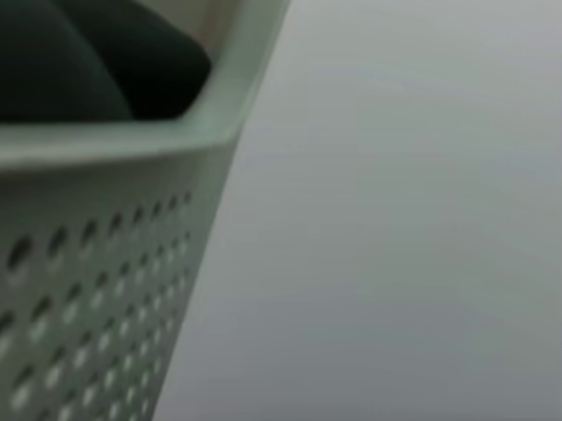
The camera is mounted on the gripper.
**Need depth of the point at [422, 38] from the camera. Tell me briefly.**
Estimated at 48.5 centimetres.

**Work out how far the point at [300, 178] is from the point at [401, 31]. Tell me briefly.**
Somewhere around 9.1 centimetres.

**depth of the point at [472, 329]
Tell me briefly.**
About 56.5 centimetres from the camera.

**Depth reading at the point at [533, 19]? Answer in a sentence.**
I'd estimate 50.9 centimetres.

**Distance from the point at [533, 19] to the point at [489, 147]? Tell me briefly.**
Looks like 7.3 centimetres.

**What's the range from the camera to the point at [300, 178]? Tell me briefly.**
Maybe 48.5 centimetres.

